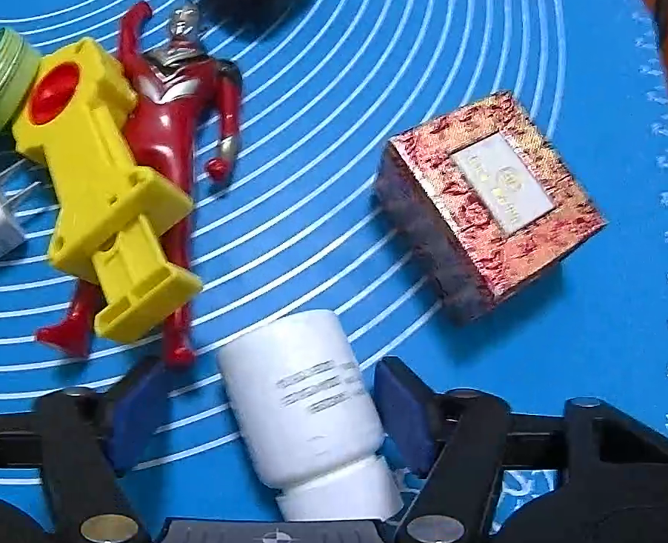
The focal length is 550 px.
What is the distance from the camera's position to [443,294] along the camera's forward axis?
18.6cm

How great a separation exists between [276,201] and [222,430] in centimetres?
8.2

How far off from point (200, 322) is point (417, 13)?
0.562ft

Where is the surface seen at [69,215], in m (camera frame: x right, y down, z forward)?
(-0.078, -0.016, 0.150)

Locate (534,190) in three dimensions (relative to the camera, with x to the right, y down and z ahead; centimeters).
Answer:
(6.4, -2.5, 16.7)

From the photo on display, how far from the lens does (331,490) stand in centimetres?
13.5

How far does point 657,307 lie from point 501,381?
8.1cm

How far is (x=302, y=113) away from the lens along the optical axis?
211 mm

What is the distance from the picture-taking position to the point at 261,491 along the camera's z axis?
0.534ft

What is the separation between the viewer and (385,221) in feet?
0.652

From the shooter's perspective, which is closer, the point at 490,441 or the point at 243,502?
the point at 490,441

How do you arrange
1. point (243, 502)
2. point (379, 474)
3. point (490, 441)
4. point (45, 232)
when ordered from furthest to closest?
point (45, 232), point (243, 502), point (379, 474), point (490, 441)

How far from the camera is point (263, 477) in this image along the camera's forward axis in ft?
0.469

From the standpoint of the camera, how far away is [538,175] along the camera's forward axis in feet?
0.555

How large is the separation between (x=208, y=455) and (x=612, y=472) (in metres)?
0.128

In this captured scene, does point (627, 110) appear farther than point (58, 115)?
Yes

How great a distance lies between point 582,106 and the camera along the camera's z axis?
0.230m

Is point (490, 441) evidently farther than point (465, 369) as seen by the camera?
No

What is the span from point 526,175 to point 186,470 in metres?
0.142

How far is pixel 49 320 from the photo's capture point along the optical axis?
172 millimetres

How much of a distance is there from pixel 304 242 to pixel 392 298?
36 millimetres

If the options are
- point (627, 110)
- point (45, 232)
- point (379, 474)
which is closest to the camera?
point (379, 474)

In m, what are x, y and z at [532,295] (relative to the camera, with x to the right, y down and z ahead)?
(0.074, 0.010, 0.195)
